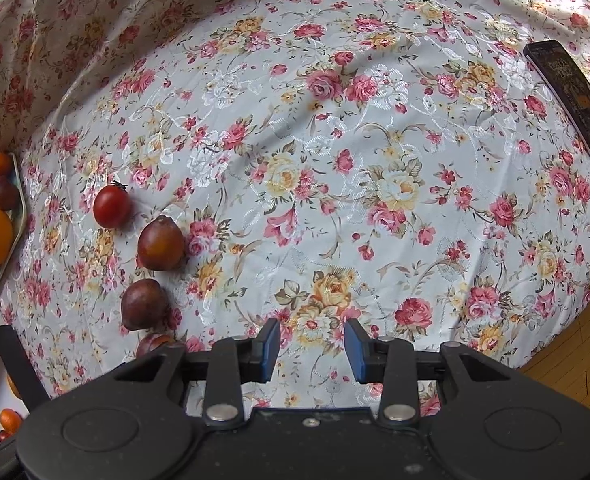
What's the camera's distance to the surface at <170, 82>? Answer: Roughly 0.238 m.
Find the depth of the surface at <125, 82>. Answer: Roughly 0.246 m.
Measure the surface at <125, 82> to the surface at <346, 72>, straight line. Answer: Roughly 0.221 m.
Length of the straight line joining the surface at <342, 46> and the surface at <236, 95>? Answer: Roughly 0.098 m.
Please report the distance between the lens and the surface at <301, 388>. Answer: Roughly 0.188 m.
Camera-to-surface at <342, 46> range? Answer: Roughly 0.216 m.
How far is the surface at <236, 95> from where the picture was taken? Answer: Roughly 0.225 m.
